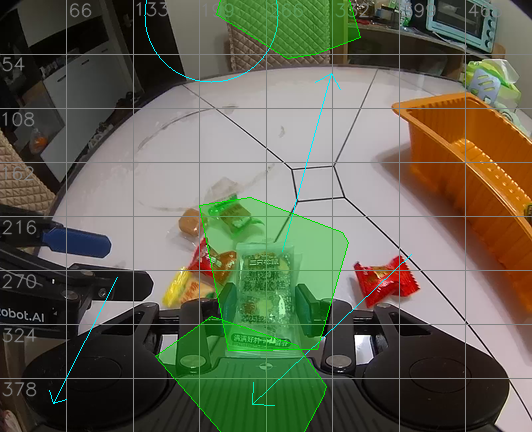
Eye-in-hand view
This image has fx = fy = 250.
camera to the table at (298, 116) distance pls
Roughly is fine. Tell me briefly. About 12 inches.
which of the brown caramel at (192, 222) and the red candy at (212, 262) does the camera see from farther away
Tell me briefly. The farther one is the brown caramel.
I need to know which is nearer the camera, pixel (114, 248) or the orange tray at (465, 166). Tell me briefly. Should be the orange tray at (465, 166).
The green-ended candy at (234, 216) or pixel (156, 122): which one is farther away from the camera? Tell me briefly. That would be pixel (156, 122).
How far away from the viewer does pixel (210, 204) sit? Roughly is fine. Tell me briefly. That's 9 inches.
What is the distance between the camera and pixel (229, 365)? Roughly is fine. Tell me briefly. Its depth is about 2 inches.
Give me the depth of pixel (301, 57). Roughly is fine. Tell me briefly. Somewhere near 35 inches.
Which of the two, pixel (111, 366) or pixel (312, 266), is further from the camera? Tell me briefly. Pixel (312, 266).
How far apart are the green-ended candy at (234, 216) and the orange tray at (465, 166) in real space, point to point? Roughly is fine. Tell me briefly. Just about 8 inches.
